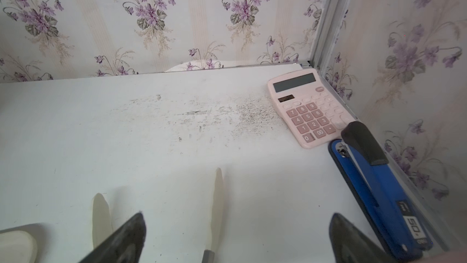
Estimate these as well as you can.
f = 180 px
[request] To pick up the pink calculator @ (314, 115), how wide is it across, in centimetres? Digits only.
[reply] 15.0
